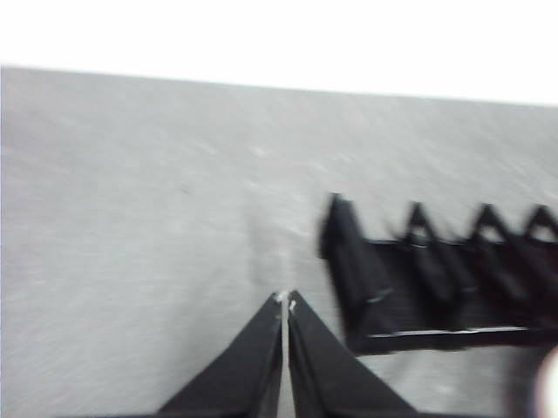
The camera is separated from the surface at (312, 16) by 24.0 inches.
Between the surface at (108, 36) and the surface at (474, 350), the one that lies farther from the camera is the surface at (108, 36).
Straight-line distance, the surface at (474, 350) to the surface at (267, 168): 12.0 inches.
